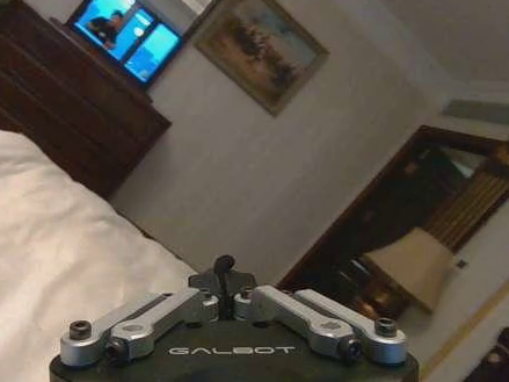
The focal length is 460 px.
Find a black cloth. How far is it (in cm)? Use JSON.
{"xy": [100, 26], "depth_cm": 309.2}
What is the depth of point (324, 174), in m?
3.590
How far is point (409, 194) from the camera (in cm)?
338.6
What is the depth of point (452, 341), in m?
2.172
